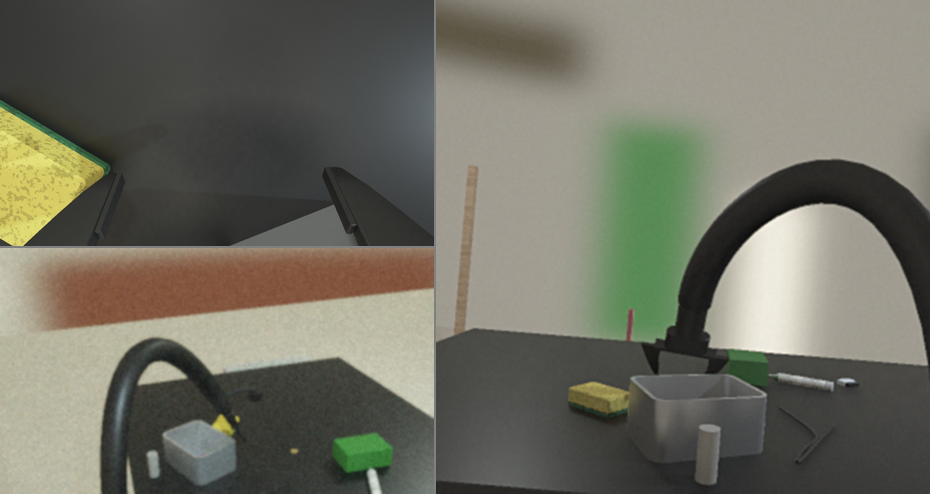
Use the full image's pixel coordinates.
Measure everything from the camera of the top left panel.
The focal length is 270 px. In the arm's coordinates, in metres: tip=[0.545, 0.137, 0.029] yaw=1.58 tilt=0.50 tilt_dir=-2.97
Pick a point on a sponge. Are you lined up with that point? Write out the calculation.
Sponge: pixel (38, 174)
Spot straight below the gripper: (230, 141)
Error right in the picture ≈ -0.098 m
Error up in the picture ≈ -0.010 m
Picture right, in the arm's axes = (cos(yaw), sin(yaw)) = (cos(1.58), sin(1.58)) = (-0.009, 1.000)
Picture up, in the arm's axes = (-sin(yaw), cos(yaw)) = (-1.000, -0.009)
Move = error right * picture right + error up * picture up = -0.098 * (-0.009, 1.000) + (-0.010) * (-1.000, -0.009) = (0.011, -0.098) m
Target = tip + move = (0.545, 0.137) + (0.011, -0.098) = (0.556, 0.039) m
Distance to move = sqrt(0.011^2 + (-0.098)^2) = 0.099 m
Lined up (within 0.02 m)? 0.099 >= 0.02, so no
